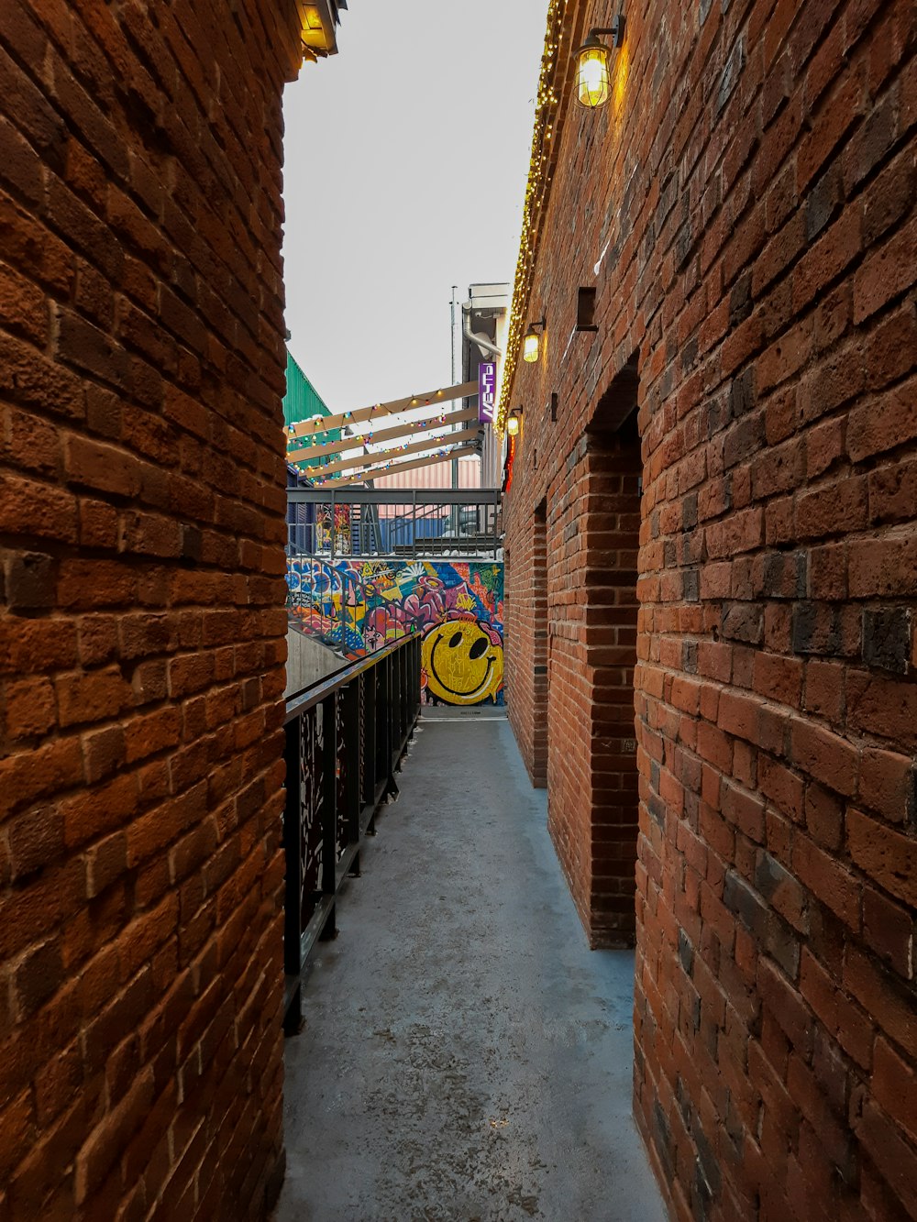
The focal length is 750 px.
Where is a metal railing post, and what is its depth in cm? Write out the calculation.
Position in the image: (293, 874)
Opposite edges: (293, 718), (293, 1033)
Size in pixels = 1033 − 718 = 315 px
Actual size ≈ 94.4 cm
Distance from the camera = focal length × actual size ÷ size in pixels = 750 × 94.4 ÷ 315 = 224.8 cm
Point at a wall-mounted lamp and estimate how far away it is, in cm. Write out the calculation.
Position in the image: (597, 65)
Opposite edges: (585, 105), (619, 14)
Size in pixels = √((619 − 585)² + (105 − 14)²) = 97 px
Actual size ≈ 28.1 cm
Distance from the camera = focal length × actual size ÷ size in pixels = 750 × 28.1 ÷ 97 = 217.3 cm
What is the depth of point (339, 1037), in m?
2.180
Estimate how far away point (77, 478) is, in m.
1.380
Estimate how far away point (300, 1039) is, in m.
2.174
